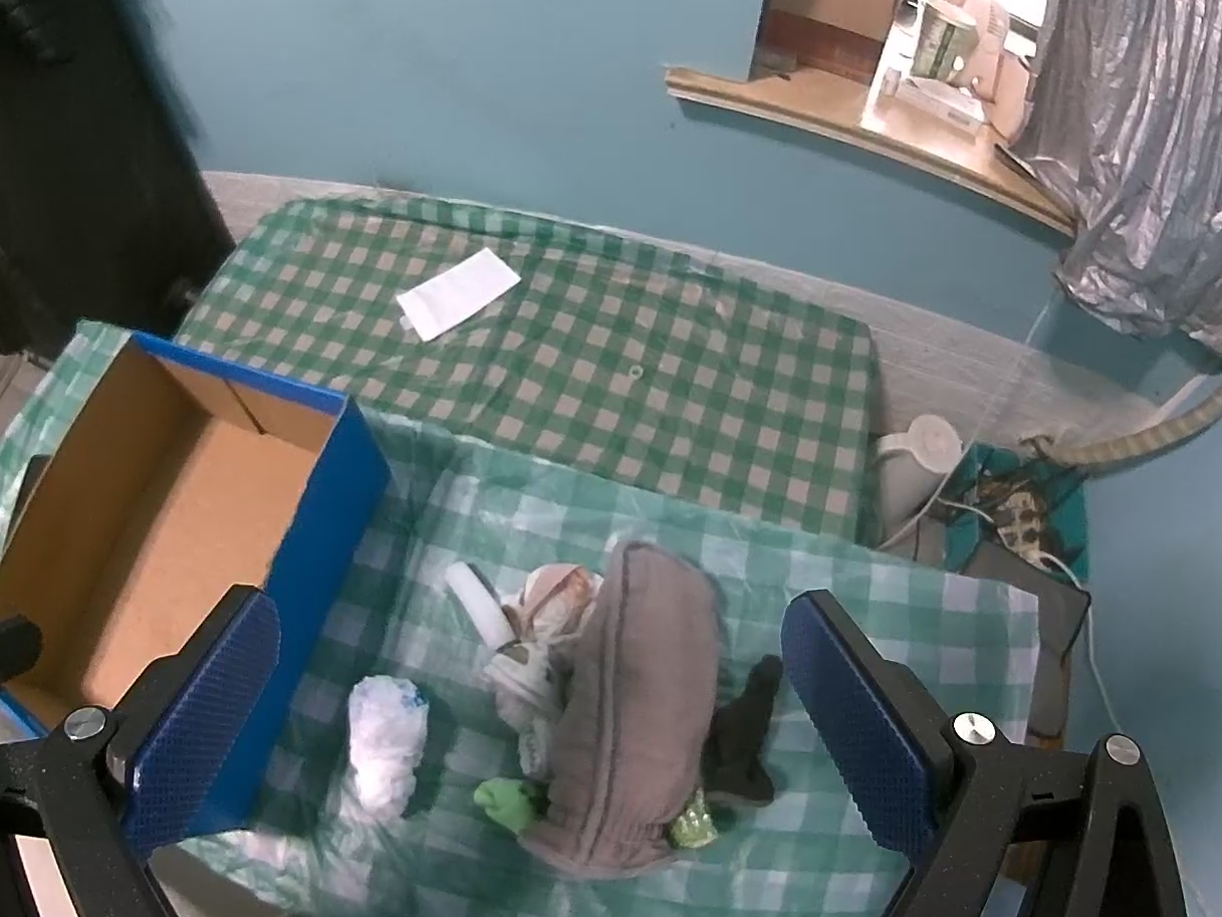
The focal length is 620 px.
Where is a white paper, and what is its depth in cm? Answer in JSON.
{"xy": [453, 293], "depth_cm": 100.6}
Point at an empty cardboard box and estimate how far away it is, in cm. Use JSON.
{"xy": [153, 536], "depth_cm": 45.0}
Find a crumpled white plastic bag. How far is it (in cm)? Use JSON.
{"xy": [386, 737], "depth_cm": 33.5}
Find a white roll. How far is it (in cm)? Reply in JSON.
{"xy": [482, 600], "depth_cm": 41.2}
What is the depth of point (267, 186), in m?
1.165
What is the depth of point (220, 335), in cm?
100.0
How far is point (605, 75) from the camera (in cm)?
74.9
